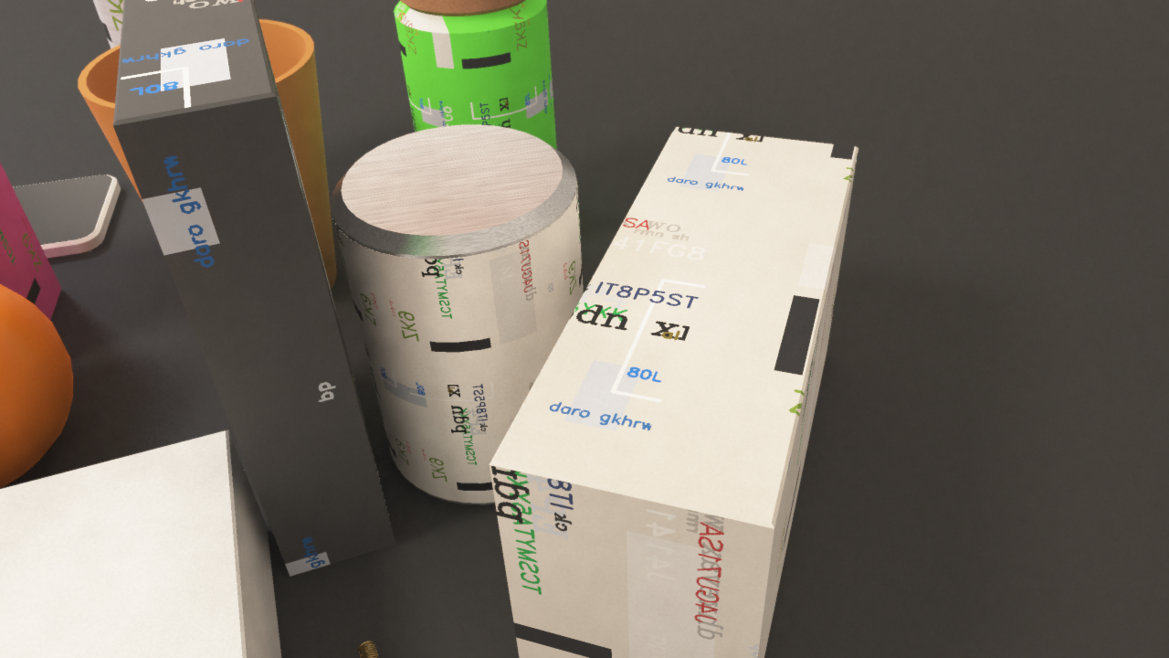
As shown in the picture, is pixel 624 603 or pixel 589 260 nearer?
pixel 624 603

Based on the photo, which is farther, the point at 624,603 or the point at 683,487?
the point at 624,603

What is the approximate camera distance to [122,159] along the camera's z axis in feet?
1.17

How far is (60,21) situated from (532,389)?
67.4 cm

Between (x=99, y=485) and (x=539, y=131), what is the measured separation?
0.727 feet

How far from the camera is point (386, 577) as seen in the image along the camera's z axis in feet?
0.98

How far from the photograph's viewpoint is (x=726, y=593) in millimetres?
212

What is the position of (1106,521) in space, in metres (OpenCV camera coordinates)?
(0.171, 0.063, 0.305)

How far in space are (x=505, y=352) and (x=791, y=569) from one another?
11.4 cm

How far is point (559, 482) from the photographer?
0.21m

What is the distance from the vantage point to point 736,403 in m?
0.22

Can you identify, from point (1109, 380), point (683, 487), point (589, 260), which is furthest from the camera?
point (589, 260)

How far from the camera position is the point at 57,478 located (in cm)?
27.4

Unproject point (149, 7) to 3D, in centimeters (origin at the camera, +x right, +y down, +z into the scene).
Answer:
(-12.0, -8.9, 25.7)

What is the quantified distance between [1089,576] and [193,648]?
259 mm

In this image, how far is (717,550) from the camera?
20.3cm

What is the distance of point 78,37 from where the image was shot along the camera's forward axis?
688mm
